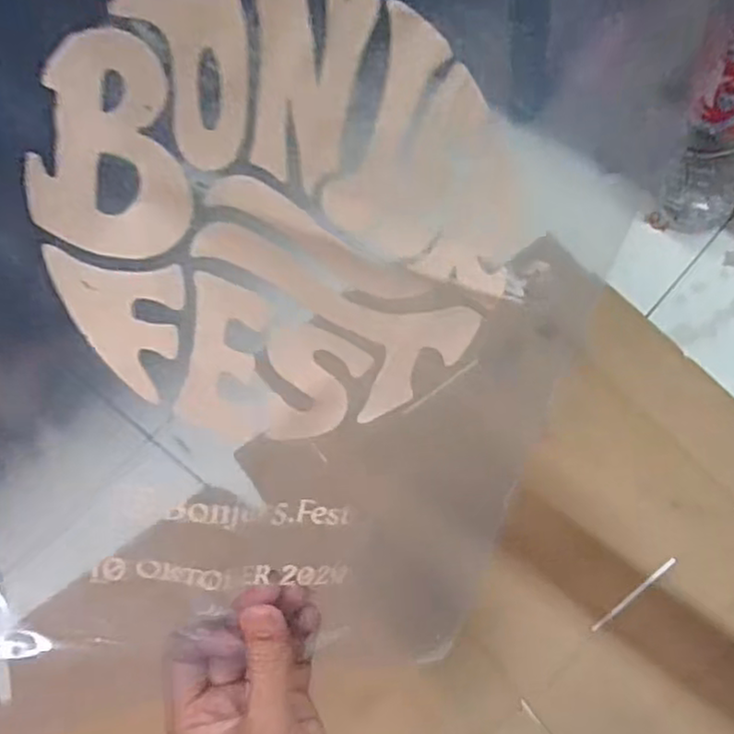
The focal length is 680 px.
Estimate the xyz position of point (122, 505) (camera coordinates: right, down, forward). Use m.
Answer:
(-0.232, 0.139, 0.686)

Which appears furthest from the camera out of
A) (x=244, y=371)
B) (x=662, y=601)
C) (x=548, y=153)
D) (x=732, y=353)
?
(x=548, y=153)

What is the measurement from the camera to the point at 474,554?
58.5 cm

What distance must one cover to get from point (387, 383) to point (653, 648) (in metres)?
0.388

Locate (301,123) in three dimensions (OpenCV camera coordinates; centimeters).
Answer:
(-1.9, -7.8, 24.9)

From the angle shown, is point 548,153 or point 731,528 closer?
point 731,528

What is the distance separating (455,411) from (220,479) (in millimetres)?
245

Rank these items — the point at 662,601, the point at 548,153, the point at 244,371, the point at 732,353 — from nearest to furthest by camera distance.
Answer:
the point at 244,371, the point at 662,601, the point at 732,353, the point at 548,153

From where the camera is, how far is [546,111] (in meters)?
0.820

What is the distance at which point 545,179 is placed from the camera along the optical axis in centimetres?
84.5

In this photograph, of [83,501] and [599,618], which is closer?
[599,618]

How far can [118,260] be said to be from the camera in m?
0.256

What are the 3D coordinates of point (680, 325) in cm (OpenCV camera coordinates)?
(32.5, -4.4, 67.8)

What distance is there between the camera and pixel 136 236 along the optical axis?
10.03 inches

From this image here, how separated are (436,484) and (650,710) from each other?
0.902 ft

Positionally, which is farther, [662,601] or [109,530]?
[109,530]

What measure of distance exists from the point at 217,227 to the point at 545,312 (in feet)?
1.646

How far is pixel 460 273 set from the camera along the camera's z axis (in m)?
0.278

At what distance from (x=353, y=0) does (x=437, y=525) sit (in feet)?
1.502

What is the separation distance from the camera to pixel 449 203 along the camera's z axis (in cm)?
26.7

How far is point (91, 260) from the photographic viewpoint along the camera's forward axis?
253mm

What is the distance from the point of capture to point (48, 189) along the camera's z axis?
243mm

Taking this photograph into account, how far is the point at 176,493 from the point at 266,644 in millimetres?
423
